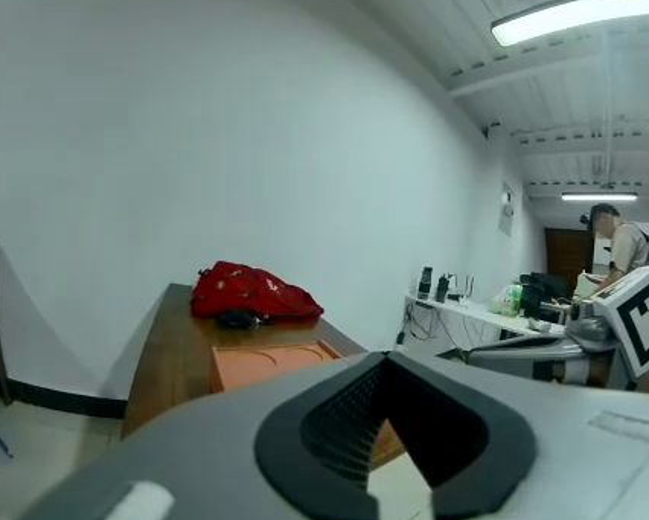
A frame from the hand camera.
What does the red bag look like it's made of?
Fabric
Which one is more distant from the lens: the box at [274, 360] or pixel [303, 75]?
pixel [303, 75]
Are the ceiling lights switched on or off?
Switched on
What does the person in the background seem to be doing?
Working at a table, looking down
